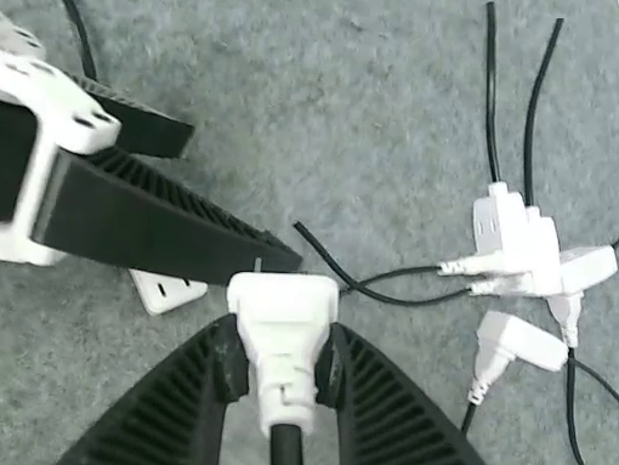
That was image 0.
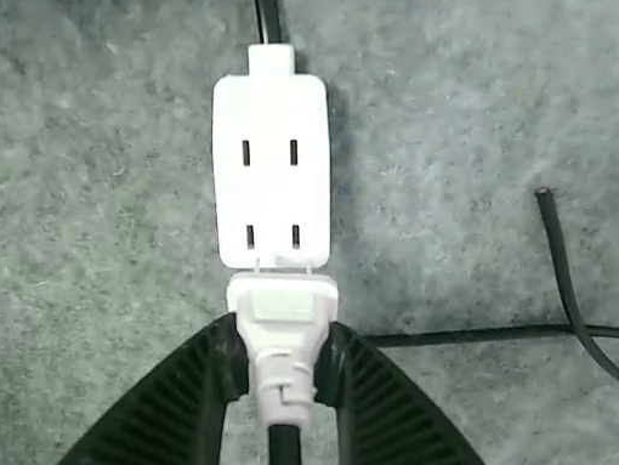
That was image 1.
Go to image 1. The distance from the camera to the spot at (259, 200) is 6 inches.
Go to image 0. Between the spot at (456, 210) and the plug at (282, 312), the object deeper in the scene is the spot at (456, 210).
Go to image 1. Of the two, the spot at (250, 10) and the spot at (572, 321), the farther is the spot at (572, 321).
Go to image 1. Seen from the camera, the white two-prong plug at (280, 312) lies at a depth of 5 inches.
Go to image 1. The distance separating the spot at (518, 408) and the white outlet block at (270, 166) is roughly 5 inches.
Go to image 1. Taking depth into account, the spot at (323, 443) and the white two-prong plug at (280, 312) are 4 inches apart.
